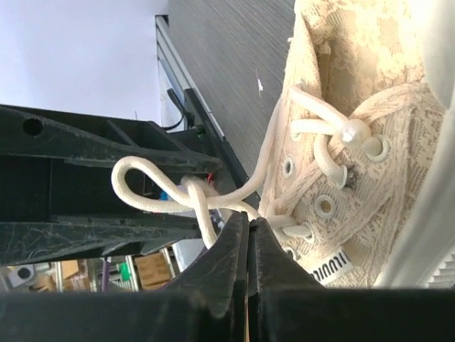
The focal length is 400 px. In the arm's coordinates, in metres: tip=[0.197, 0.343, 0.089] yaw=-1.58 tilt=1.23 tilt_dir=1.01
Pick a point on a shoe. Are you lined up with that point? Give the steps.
Shoe: pixel (451, 43)
Where the gripper would land, going straight down: (291, 216)
Error right in the picture ≈ 0.051 m
Error up in the picture ≈ 0.066 m
Picture right, in the arm's axes = (cos(yaw), sin(yaw)) = (cos(-1.58), sin(-1.58)) = (-0.009, -1.000)
Picture up, in the arm's axes = (-sin(yaw), cos(yaw)) = (1.000, -0.009)
Move = error right * picture right + error up * picture up = 0.051 * (-0.009, -1.000) + 0.066 * (1.000, -0.009) = (0.066, -0.052) m
New position = tip + move = (0.197, 0.343) + (0.066, -0.052) = (0.263, 0.291) m
Length of the move = sqrt(0.066^2 + (-0.052)^2) = 0.084 m
Lined up (within 0.02 m)? 0.084 >= 0.02, so no
